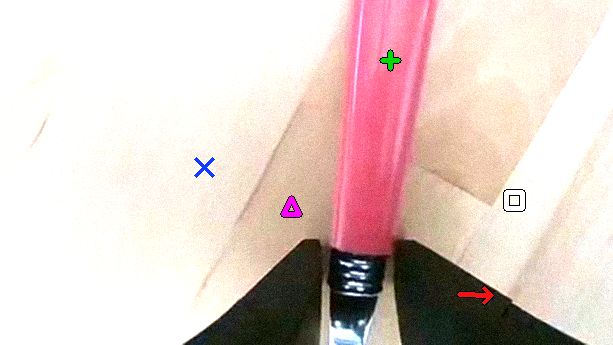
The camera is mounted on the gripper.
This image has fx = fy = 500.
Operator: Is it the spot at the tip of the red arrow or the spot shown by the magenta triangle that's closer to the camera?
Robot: Should be the spot at the tip of the red arrow.
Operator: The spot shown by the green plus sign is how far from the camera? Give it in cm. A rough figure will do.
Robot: The camera is 9 cm from the spot shown by the green plus sign.
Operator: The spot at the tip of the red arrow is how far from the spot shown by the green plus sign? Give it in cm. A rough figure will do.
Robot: Close to 4 cm.
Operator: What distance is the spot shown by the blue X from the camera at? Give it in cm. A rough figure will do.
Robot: Around 10 cm.
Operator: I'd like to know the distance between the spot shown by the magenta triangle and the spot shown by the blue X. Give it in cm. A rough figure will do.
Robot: 2 cm
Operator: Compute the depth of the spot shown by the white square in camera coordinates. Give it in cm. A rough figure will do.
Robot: Depth: 10 cm.
